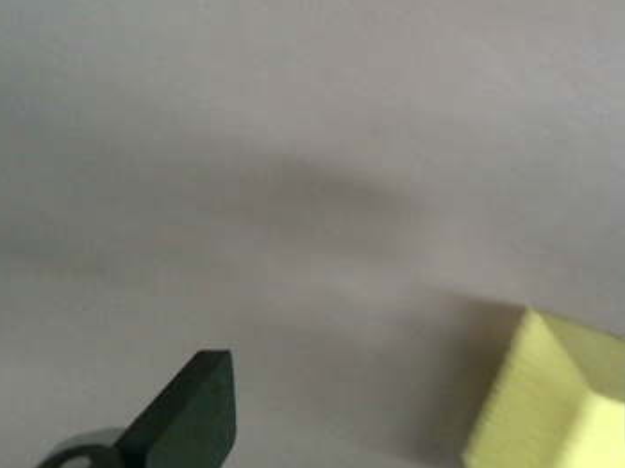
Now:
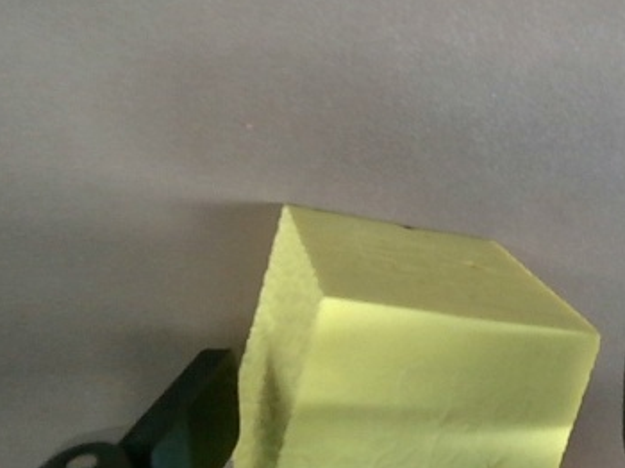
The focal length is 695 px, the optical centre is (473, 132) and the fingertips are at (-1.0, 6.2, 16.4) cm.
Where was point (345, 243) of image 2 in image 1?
[583, 351]
